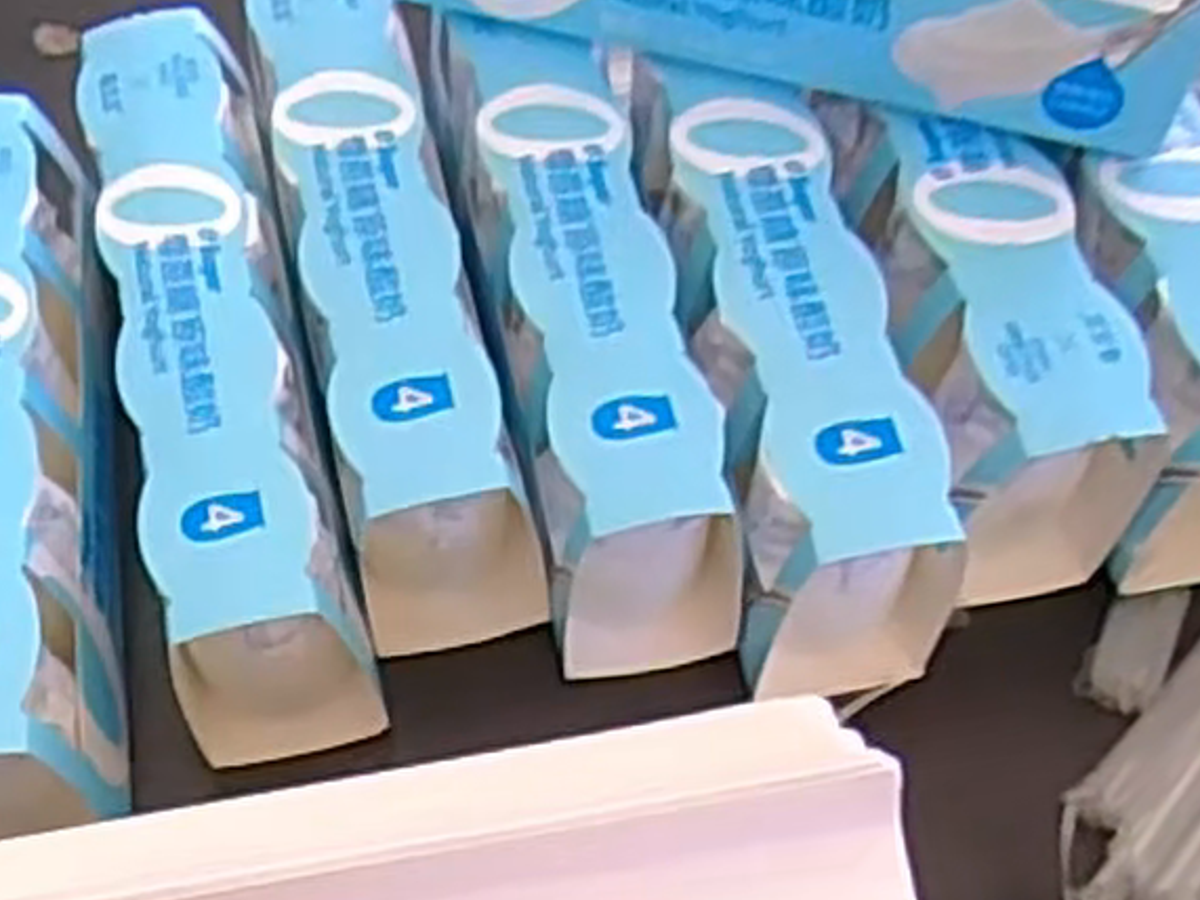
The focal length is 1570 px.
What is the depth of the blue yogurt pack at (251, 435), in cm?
57.1
